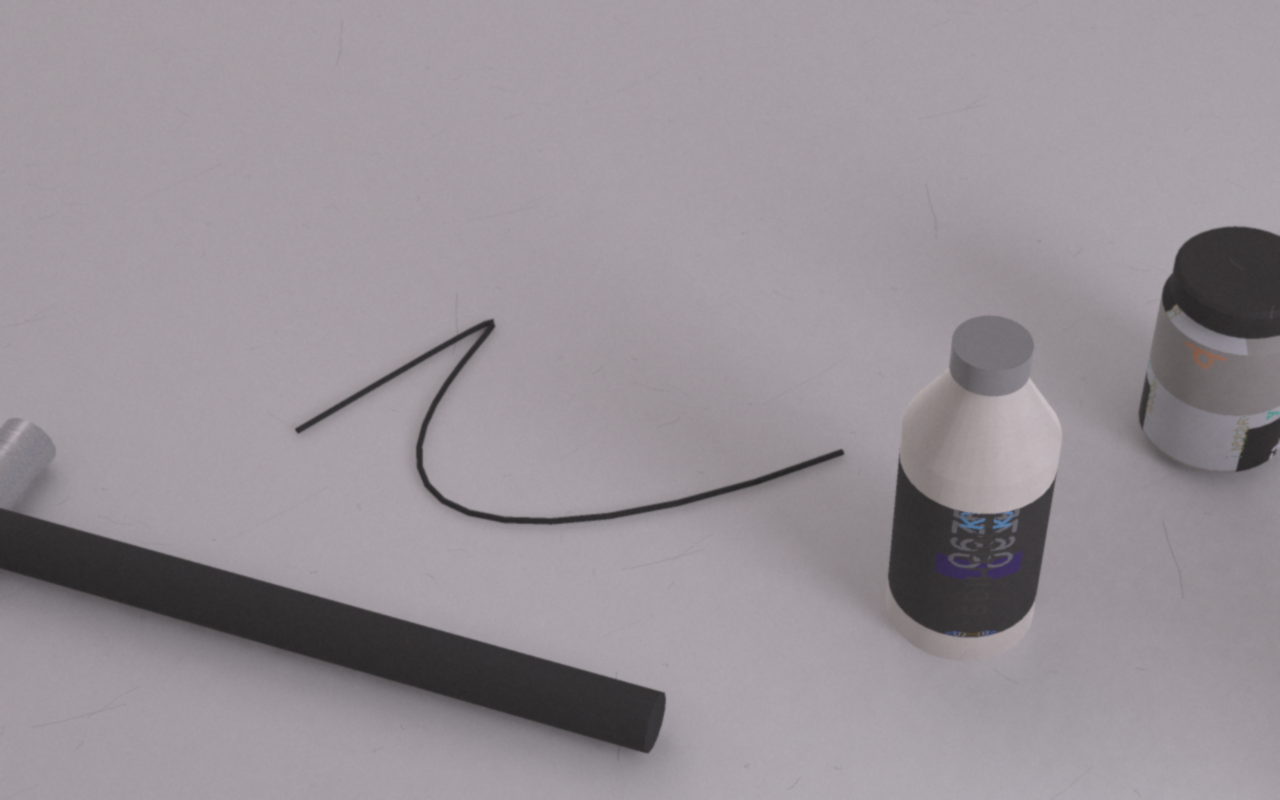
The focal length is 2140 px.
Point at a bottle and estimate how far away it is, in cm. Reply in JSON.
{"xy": [973, 498], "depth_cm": 80.1}
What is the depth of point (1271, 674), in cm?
85.9
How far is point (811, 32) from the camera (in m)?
1.188
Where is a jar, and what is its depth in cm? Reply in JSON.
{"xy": [1217, 354], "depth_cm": 88.7}
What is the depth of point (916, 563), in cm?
84.1
